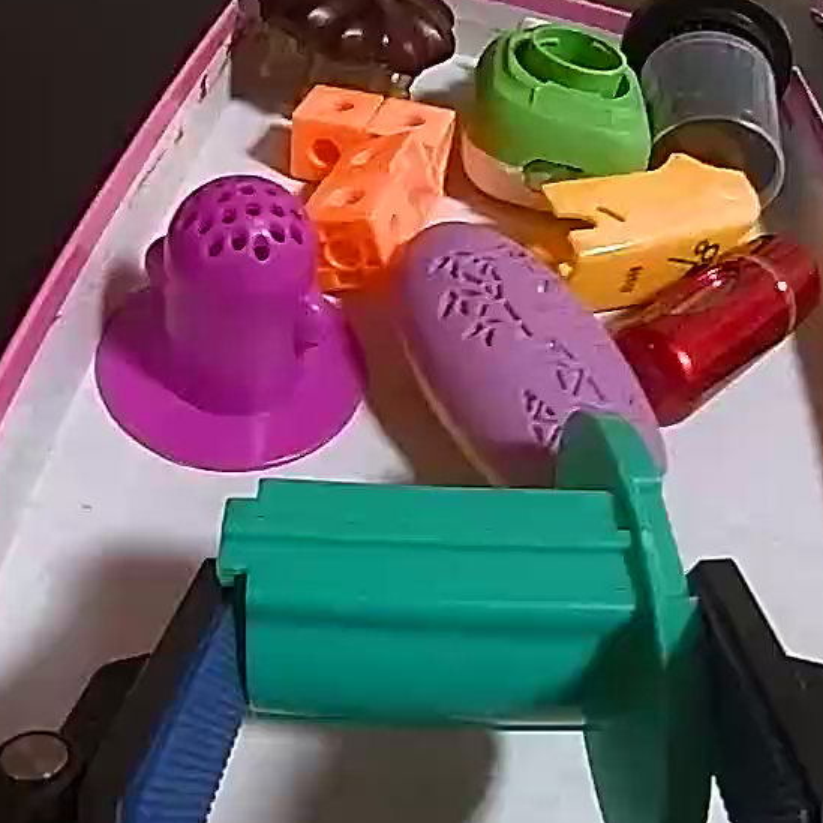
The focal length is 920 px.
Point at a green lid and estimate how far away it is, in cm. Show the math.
Location: (562, 101)
Opposite edges: (461, 115), (641, 90)
Size in the image = sqrt((641 - 461)**2 + (115 - 90)**2) = 182 px
True size ~ 5.0 cm
Depth = focal length * true size / size in the image = 920 * 5.0 / 182 = 25.3 cm
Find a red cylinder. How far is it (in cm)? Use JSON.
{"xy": [718, 321], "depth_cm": 20.4}
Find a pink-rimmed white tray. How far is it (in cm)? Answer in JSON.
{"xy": [8, 423], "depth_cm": 14.3}
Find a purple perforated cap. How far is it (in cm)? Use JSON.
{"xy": [230, 336], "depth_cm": 16.8}
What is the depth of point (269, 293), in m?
0.163
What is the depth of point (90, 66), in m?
0.260
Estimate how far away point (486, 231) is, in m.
0.202
